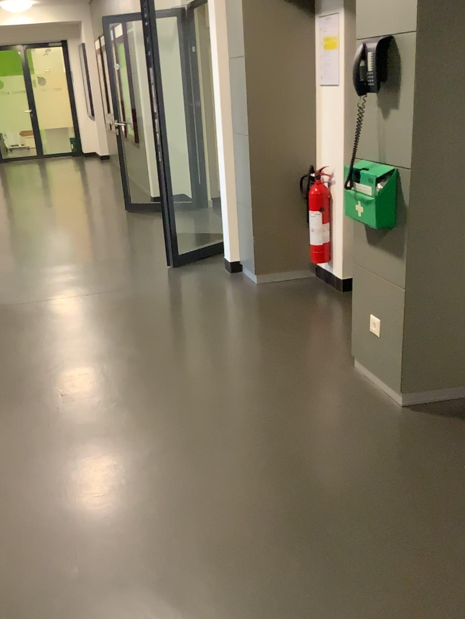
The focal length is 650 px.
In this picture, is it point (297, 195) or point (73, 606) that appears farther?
point (297, 195)

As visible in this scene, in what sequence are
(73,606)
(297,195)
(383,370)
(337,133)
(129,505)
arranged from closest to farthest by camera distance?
(73,606) < (129,505) < (383,370) < (337,133) < (297,195)

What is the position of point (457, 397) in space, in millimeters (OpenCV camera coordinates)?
(1046, 411, 3055)

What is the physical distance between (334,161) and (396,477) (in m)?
2.55

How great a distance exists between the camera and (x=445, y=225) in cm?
278

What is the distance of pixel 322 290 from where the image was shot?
4.80 metres

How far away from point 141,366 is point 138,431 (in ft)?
2.38

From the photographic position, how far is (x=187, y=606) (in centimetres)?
195

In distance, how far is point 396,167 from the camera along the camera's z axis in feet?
9.18

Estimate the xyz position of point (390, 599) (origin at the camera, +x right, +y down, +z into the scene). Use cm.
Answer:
(47, 87, 193)

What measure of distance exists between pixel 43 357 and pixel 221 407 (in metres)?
1.30

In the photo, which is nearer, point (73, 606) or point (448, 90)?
point (73, 606)

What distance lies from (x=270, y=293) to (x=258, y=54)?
1.63 metres

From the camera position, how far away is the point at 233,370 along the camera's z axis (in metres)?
3.56

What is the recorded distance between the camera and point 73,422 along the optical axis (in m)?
3.08

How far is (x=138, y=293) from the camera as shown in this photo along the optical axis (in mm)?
4946

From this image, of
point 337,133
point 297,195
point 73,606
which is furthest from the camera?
point 297,195

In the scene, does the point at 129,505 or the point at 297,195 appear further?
the point at 297,195

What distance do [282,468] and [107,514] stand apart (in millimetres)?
719

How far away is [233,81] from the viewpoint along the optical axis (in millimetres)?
4679

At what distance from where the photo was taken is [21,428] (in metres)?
3.05

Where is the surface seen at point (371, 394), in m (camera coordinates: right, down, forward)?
(0.68, 0.42, 3.20)

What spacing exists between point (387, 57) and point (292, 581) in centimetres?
206
